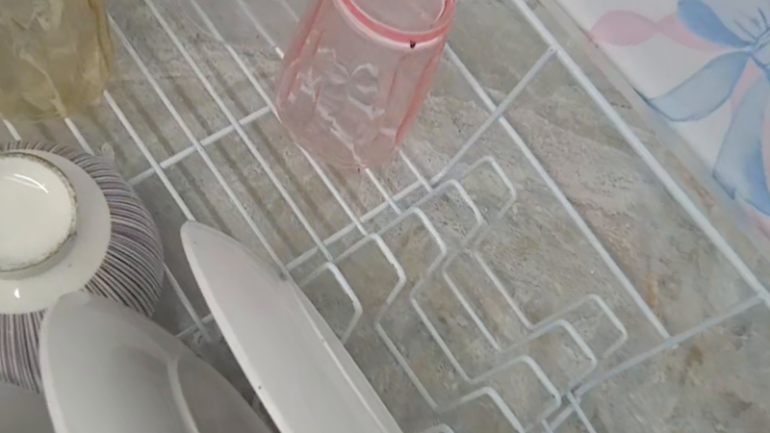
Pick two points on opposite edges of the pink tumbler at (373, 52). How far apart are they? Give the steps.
Actual span ≈ 6.9 cm
Edges: (302, 20), (432, 79)
Span in the image = sqrt((432 - 302)^2 + (79 - 20)^2) = 143 px
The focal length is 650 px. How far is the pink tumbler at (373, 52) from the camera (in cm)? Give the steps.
Distance = focal length * actual span / span in the image = 650 * 6.9 / 143 = 31.4 cm
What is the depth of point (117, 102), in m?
0.378
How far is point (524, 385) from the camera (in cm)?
37.5
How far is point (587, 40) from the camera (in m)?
0.499
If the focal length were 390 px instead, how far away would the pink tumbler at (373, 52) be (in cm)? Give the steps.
Distance = focal length * actual span / span in the image = 390 * 6.9 / 143 = 18.8 cm
